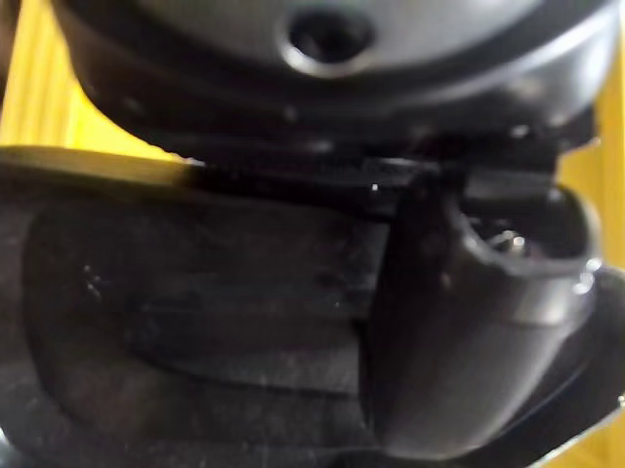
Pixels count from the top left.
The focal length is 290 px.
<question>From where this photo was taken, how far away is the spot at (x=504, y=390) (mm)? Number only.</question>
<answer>62</answer>
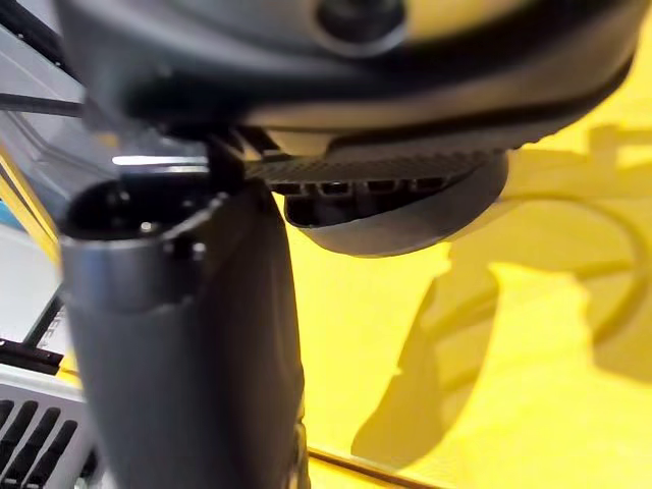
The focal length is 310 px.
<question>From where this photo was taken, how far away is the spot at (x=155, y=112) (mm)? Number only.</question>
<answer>48</answer>
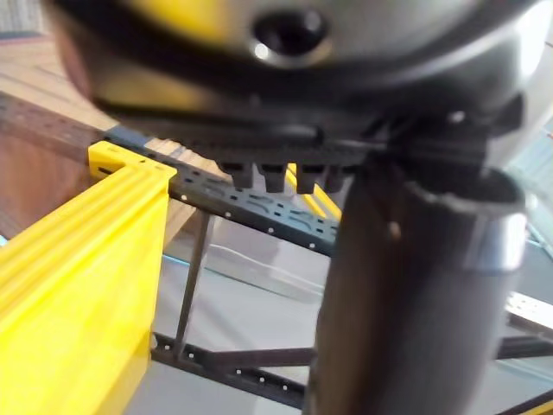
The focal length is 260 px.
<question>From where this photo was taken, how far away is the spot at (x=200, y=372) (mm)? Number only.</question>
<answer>661</answer>
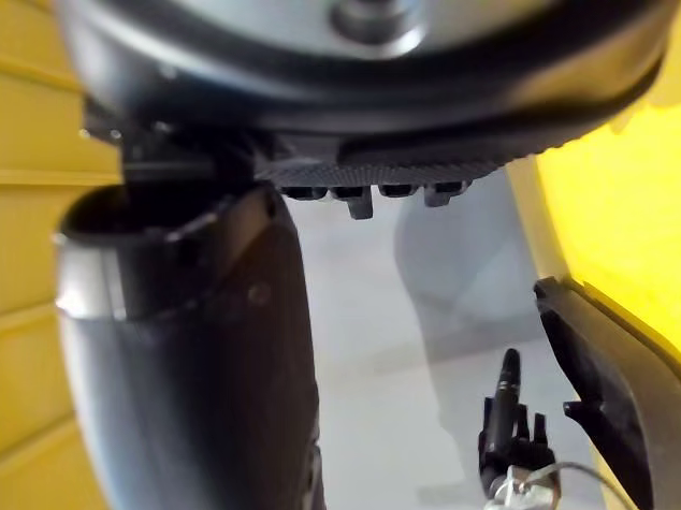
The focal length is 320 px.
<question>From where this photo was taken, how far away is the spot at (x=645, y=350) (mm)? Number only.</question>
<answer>224</answer>
